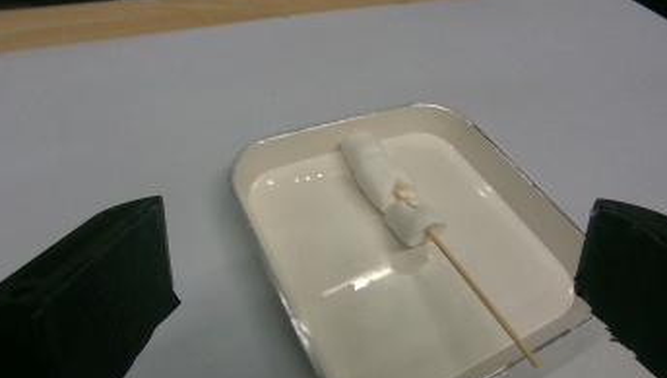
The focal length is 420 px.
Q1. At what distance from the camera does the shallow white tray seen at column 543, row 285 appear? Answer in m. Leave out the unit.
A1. 0.206

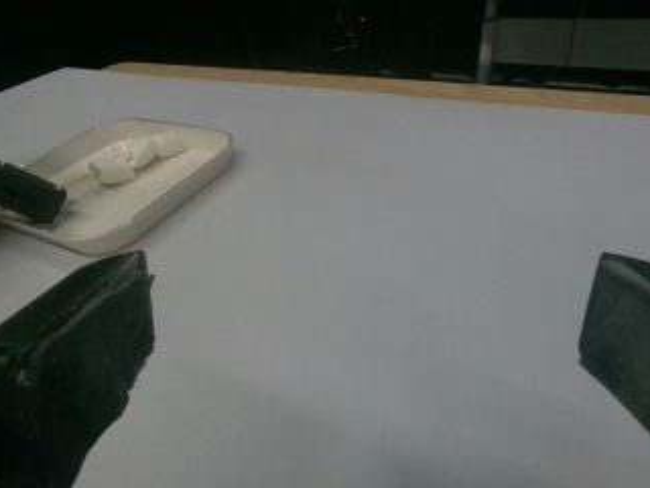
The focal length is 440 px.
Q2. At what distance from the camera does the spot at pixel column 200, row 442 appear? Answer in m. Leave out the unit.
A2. 0.170

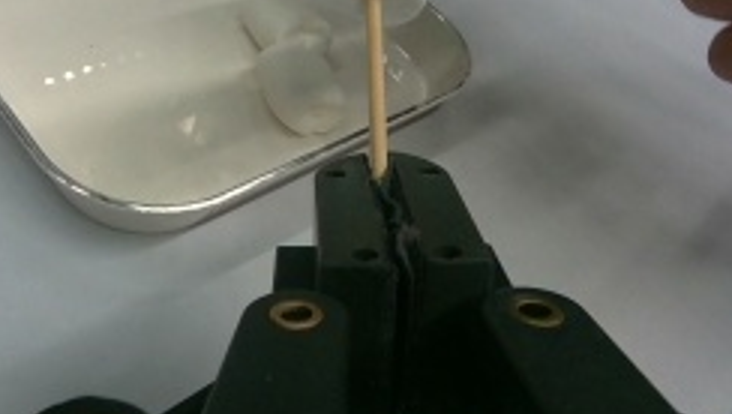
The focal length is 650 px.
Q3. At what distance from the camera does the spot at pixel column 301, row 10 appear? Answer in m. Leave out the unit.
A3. 0.234

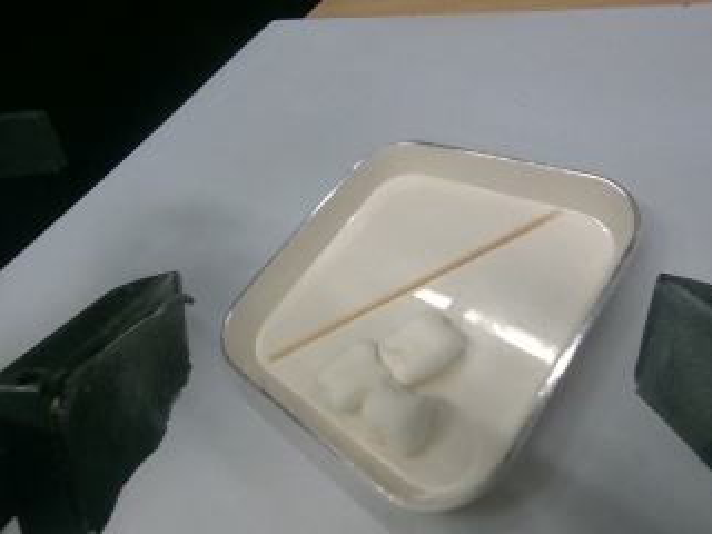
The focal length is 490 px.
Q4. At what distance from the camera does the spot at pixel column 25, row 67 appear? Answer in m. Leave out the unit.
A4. 0.707

